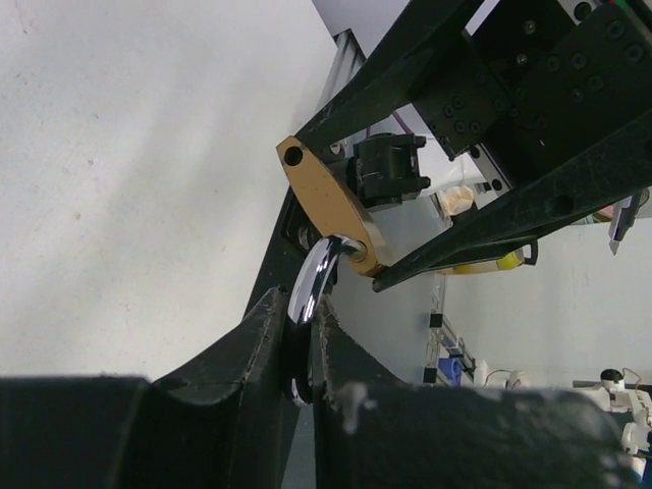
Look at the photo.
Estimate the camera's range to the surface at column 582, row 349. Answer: 2.19 meters
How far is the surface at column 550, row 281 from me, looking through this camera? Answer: 2.42 meters
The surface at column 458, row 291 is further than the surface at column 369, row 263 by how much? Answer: 2.48 meters
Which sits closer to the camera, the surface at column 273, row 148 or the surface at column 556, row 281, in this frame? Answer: The surface at column 273, row 148
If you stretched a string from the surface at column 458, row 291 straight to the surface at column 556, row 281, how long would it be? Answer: 0.52 meters
